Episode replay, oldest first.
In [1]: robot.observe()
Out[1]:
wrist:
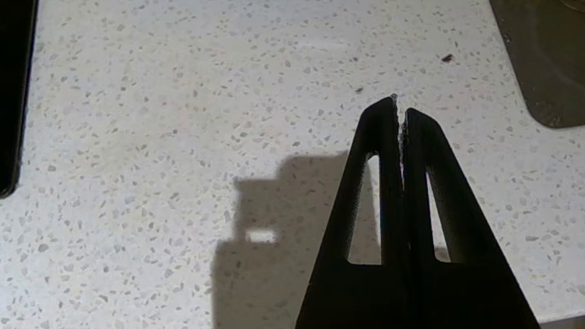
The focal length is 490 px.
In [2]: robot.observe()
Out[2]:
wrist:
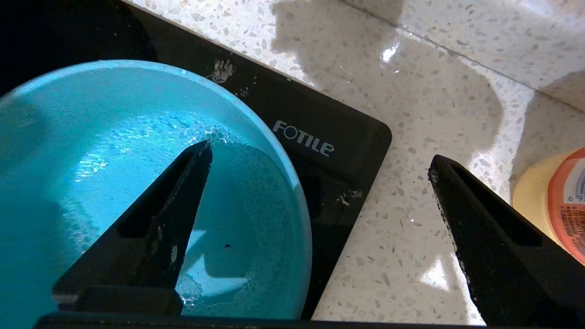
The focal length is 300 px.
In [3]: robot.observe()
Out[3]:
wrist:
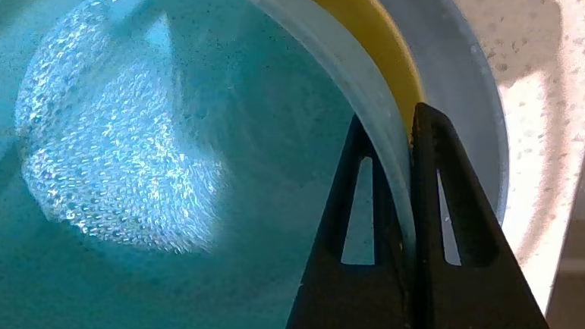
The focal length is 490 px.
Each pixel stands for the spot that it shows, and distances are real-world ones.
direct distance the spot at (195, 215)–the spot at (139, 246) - 24 mm.
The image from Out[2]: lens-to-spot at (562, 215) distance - 129 mm.
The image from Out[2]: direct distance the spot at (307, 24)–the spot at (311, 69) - 27 mm.
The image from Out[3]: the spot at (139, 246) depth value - 187 mm.
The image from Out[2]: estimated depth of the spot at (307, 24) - 168 mm.
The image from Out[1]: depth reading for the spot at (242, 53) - 292 mm.
